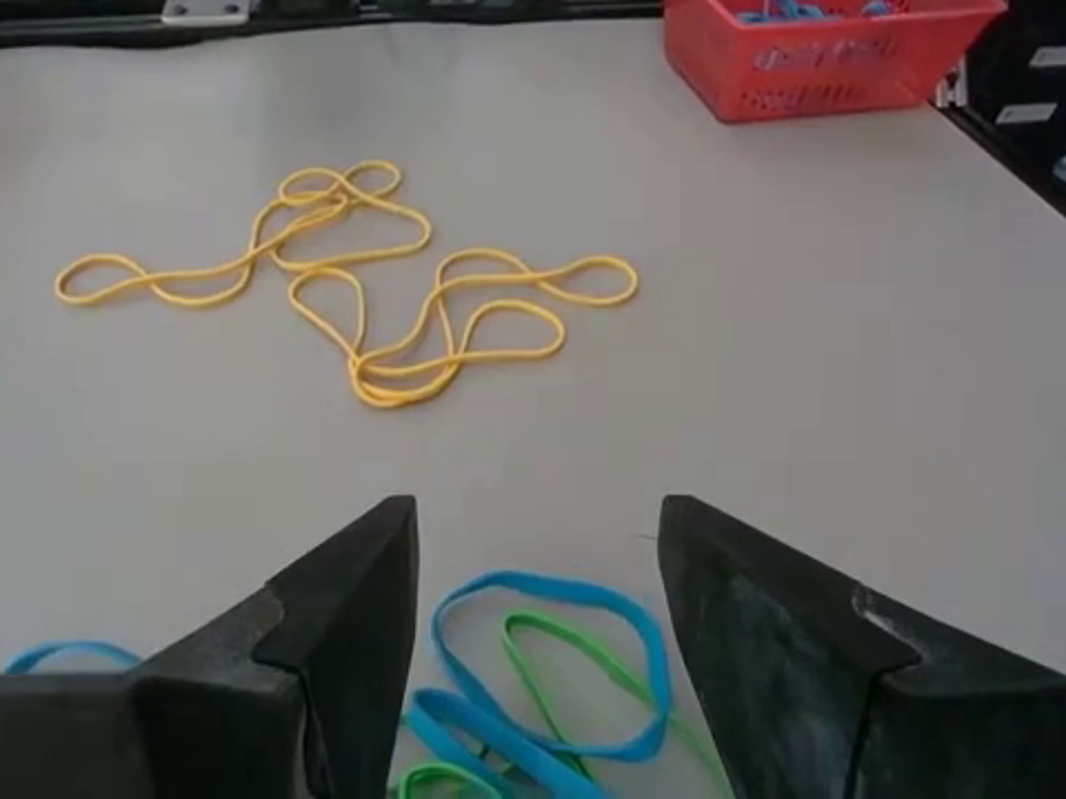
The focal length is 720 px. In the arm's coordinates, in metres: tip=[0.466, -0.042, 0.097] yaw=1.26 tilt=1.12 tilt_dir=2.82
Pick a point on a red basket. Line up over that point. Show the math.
Red basket: at (800, 67)
Going straight down, the gripper lands at: (508, 741)
Error right in the picture ≈ 0.162 m
Error up in the picture ≈ 0.322 m
Picture right, in the arm's axes = (cos(yaw), sin(yaw)) = (cos(1.26), sin(1.26)) = (0.306, 0.952)
Picture up, in the arm's axes = (-sin(yaw), cos(yaw)) = (-0.952, 0.306)
Move = error right × picture right + error up × picture up = 0.162 × (0.306, 0.952) + 0.322 × (-0.952, 0.306) = (-0.257, 0.253) m
Goal = tip + move = (0.466, -0.042) + (-0.257, 0.253) = (0.209, 0.211) m
Length of the move = √((-0.257)² + 0.253²) = 0.361 m
Lined up to begin with (within 0.02 m)? 0.361 ≥ 0.02, so no
